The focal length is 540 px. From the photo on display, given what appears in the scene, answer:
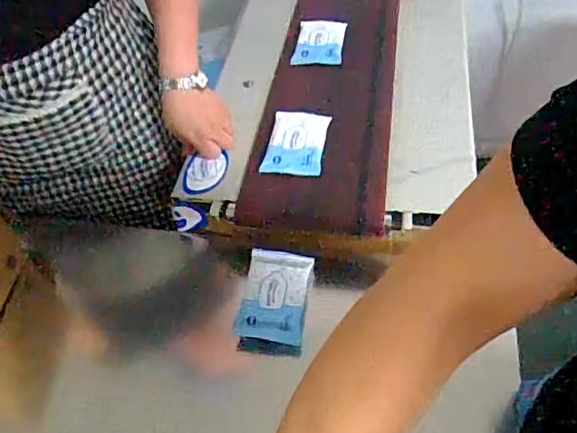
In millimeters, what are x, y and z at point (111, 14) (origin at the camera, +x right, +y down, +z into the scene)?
(-286, -326, 857)

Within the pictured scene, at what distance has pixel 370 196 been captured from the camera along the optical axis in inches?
32.00

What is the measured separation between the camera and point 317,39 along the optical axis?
1.11 meters

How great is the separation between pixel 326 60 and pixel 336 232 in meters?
0.41

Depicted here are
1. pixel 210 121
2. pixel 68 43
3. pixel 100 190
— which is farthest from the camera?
pixel 100 190

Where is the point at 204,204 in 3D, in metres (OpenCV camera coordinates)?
(-0.130, -0.019, 0.829)

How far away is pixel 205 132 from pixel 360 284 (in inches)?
13.55

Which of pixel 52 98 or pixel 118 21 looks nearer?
pixel 52 98

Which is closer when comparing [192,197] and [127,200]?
[192,197]

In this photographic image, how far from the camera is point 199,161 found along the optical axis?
2.900 feet

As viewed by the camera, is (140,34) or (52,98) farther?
(140,34)

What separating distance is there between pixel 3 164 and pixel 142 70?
0.935 ft

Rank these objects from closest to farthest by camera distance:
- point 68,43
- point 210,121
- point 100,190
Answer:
point 68,43 → point 210,121 → point 100,190

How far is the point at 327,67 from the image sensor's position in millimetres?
1080

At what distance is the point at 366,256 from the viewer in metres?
0.82

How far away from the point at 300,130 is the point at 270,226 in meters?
0.17

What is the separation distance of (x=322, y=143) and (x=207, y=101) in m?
0.19

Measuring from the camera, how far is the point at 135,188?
97.5 centimetres

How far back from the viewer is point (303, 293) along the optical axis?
0.74 m

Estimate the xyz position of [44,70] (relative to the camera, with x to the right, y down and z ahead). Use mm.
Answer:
(-354, -213, 761)

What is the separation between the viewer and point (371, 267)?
82.5cm

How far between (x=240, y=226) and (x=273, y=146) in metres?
0.14

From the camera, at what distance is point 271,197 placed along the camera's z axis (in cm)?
83.2
